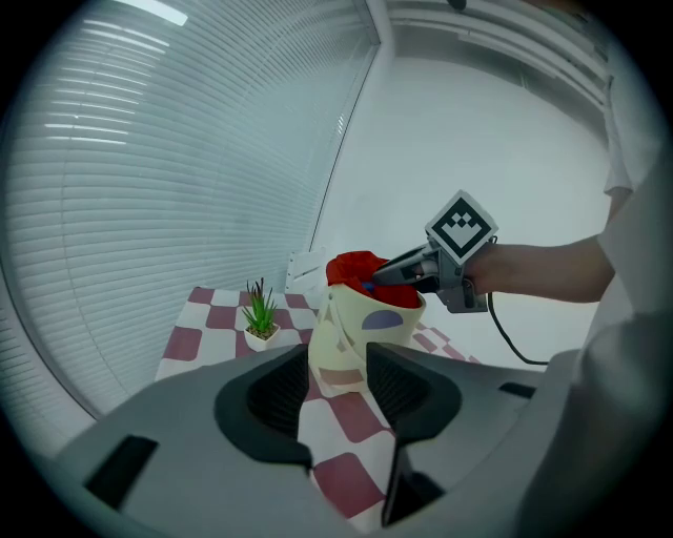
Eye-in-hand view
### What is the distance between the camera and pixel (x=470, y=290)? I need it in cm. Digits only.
18.6

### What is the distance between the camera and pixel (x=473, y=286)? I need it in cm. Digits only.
18.4

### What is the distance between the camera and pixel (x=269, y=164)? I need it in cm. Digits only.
46.4

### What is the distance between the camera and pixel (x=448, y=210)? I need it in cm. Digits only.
15.7

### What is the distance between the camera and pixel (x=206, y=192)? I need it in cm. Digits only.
32.7

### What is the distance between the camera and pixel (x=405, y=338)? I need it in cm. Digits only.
22.4

